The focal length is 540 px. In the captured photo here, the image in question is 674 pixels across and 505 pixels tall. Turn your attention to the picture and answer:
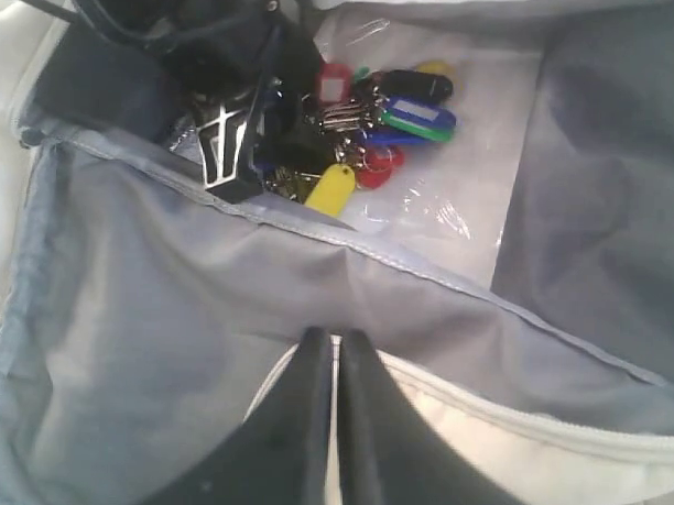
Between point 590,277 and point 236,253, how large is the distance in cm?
16.1

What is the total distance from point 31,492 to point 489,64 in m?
0.366

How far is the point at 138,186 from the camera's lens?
10.92 inches

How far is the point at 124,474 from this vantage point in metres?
0.296

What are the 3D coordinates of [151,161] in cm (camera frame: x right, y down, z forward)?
(-9.9, -4.9, 28.7)

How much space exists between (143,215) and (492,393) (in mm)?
186

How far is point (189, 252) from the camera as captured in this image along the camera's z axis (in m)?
0.267

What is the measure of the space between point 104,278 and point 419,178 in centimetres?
18.9

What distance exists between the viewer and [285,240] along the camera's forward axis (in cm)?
25.5

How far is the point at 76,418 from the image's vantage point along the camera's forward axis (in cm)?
28.6

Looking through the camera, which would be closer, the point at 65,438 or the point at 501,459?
the point at 501,459

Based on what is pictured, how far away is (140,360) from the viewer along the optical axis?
27.7 centimetres

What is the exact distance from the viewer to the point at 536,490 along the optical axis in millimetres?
162

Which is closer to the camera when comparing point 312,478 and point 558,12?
point 312,478

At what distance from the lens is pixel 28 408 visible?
11.72 inches

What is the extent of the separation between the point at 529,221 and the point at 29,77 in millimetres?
258

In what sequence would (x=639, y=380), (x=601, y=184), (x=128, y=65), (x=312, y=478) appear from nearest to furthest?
(x=312, y=478), (x=639, y=380), (x=601, y=184), (x=128, y=65)

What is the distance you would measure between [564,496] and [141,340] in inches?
7.93

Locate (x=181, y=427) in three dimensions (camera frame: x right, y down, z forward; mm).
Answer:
(-77, 86, 274)

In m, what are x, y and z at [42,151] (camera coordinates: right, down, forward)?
(-0.155, -0.053, 0.285)

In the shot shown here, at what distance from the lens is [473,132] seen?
339 mm

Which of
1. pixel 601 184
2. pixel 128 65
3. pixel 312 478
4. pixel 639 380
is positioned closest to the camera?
pixel 312 478

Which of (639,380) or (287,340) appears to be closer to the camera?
(639,380)
